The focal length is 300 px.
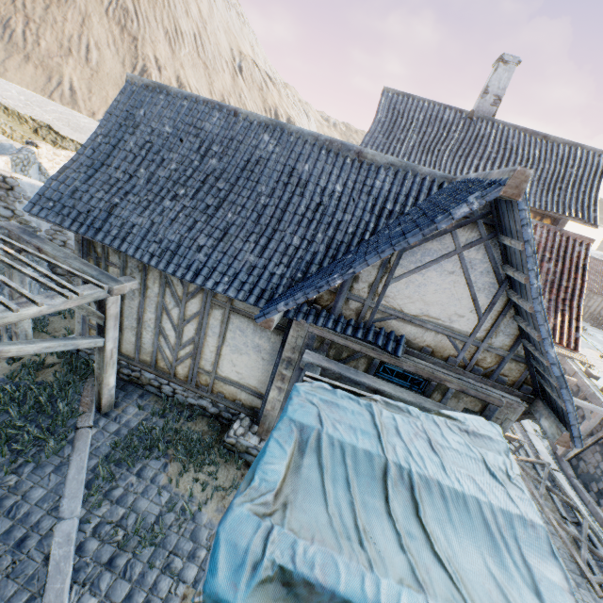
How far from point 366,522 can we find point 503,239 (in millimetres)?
3887

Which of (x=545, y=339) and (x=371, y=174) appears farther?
(x=371, y=174)

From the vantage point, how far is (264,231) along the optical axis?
19.7 ft

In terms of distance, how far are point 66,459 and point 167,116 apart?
7.16m

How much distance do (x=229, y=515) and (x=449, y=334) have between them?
4.14 metres

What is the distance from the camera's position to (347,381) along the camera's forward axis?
4.84 m

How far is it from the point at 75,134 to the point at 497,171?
2373cm

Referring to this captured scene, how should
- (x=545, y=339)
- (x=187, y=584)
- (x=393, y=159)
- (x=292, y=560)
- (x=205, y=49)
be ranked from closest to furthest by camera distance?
(x=292, y=560) < (x=545, y=339) < (x=187, y=584) < (x=393, y=159) < (x=205, y=49)

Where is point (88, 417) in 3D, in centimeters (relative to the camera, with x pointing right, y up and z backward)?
(-436, -238, -616)

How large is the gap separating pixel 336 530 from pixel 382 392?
92.5 inches

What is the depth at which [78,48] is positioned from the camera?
42.8 meters

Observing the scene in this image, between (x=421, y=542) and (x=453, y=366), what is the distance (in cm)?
295

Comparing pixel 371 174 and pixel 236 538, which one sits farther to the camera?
pixel 371 174

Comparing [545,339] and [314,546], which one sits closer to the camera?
[314,546]

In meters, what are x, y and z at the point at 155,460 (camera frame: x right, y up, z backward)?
(-2.82, -3.07, -5.84)

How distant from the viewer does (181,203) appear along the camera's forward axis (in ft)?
20.0

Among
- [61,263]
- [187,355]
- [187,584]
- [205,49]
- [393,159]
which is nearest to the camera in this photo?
[187,584]

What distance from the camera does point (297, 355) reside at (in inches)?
220

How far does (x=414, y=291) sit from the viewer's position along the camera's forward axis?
194 inches

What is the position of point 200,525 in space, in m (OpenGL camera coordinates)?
(-1.71, -3.78, -5.09)

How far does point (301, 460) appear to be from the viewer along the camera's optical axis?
128 inches

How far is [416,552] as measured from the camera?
276 centimetres

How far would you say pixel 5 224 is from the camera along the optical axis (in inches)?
233
